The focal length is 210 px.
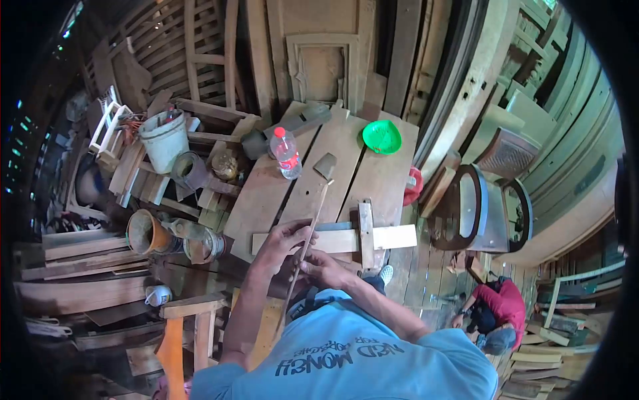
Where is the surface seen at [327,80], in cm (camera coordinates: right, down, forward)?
(5.8, -66.7, 95.7)

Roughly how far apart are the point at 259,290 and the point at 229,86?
3.743ft

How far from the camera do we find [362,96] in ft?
3.235

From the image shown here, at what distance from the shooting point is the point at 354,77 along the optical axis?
0.867m

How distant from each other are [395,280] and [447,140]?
0.986 m

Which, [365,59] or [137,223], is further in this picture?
[137,223]

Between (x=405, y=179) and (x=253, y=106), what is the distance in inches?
42.71

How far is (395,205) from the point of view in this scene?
811mm

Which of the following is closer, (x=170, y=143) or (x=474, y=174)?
(x=170, y=143)

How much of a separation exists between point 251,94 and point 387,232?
1.226 metres

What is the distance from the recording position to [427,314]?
3.914ft

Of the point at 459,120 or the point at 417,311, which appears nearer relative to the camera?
the point at 459,120

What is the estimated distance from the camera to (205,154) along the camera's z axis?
100.1cm

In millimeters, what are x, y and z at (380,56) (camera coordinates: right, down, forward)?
(373, -872, 932)

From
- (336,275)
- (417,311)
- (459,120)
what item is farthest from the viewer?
(417,311)

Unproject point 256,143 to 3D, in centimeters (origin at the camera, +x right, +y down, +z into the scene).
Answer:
(-29.5, -29.8, 94.5)

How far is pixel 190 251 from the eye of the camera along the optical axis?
1169 millimetres

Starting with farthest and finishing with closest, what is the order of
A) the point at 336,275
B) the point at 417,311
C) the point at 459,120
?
the point at 417,311 > the point at 459,120 > the point at 336,275

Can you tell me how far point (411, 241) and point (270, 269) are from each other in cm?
61.3

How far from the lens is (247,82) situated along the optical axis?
114.6 centimetres

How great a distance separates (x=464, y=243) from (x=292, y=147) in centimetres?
106.8

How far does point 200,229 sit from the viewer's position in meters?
1.169

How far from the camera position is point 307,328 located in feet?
1.115
